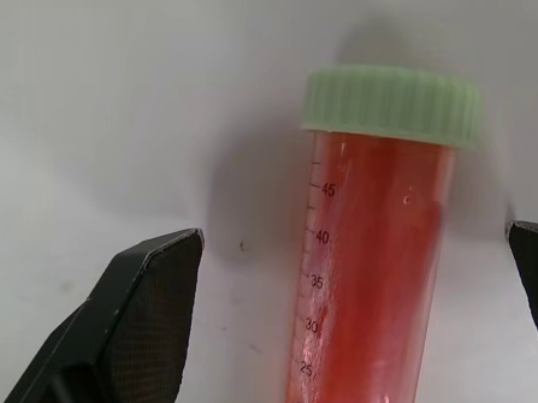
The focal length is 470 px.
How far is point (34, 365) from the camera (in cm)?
6.0
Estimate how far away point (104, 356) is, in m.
0.06
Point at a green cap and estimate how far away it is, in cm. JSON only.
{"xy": [395, 102], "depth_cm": 9.0}
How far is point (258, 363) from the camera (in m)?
0.13
